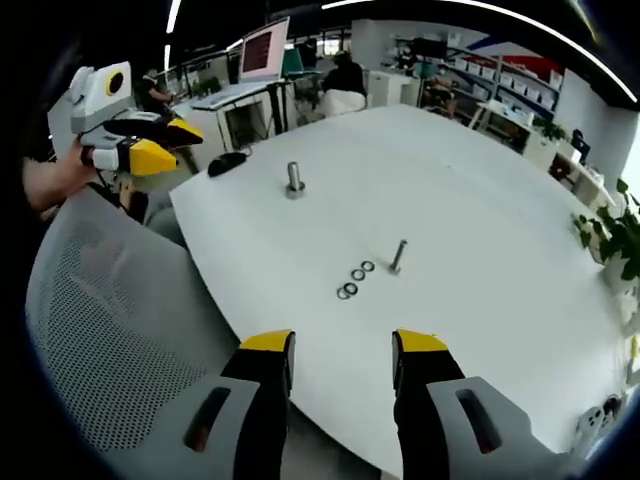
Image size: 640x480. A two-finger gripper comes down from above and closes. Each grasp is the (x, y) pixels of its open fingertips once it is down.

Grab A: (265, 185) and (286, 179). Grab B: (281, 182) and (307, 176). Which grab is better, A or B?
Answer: B

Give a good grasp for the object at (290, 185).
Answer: [[280, 181], [308, 175]]

